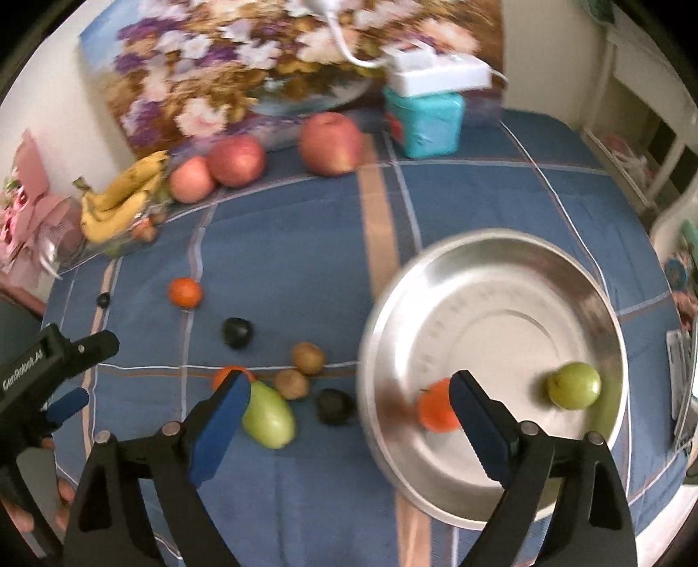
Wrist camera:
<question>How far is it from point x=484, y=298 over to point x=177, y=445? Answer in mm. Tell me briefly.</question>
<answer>A straight line from point x=484, y=298 to point x=177, y=445 would be 231 millimeters long.</answer>
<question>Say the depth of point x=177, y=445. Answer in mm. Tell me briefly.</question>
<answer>The z-distance from the camera to point x=177, y=445 is 61 millimeters.</answer>
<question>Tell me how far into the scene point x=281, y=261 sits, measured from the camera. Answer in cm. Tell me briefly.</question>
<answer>The depth of point x=281, y=261 is 25.5 centimeters.</answer>
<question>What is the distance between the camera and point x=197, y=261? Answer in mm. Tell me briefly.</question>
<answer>Point x=197, y=261 has a depth from the camera of 279 millimeters.</answer>
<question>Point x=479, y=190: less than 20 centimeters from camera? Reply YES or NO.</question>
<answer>NO</answer>
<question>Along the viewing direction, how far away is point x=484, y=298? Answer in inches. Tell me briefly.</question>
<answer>The camera is separated from point x=484, y=298 by 8.3 inches.</answer>
